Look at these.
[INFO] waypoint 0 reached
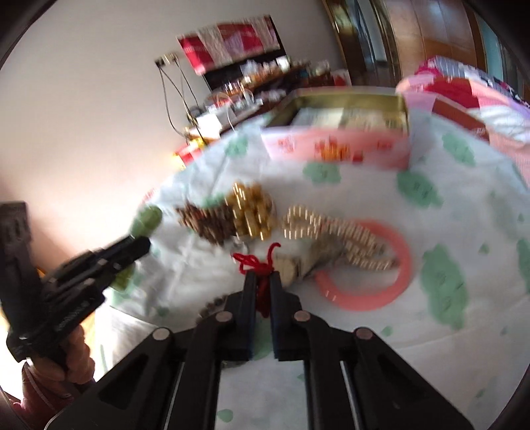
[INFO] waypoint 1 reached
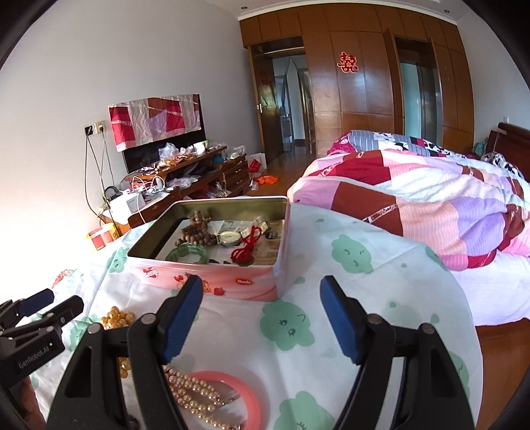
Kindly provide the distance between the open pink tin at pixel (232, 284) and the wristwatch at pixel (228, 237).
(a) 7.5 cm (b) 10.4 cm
(b) 10.4 cm
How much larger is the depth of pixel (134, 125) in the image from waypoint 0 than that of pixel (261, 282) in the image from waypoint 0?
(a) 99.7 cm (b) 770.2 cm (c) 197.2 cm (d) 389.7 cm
(a) 99.7 cm
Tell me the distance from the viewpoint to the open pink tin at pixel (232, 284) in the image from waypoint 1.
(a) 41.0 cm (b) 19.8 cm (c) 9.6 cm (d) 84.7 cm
(b) 19.8 cm
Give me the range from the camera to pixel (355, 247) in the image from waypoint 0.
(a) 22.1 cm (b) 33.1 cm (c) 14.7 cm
(c) 14.7 cm
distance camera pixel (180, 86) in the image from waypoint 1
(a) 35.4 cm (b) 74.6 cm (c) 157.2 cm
(c) 157.2 cm
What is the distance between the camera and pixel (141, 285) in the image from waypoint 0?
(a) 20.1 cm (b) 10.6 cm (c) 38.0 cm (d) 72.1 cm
(a) 20.1 cm
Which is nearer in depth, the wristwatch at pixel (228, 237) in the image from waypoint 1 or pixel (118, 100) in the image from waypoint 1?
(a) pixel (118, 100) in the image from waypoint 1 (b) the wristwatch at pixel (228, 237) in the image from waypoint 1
(b) the wristwatch at pixel (228, 237) in the image from waypoint 1
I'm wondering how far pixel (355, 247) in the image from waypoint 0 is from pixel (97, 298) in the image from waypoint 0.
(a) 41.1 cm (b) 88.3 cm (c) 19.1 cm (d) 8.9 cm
(c) 19.1 cm
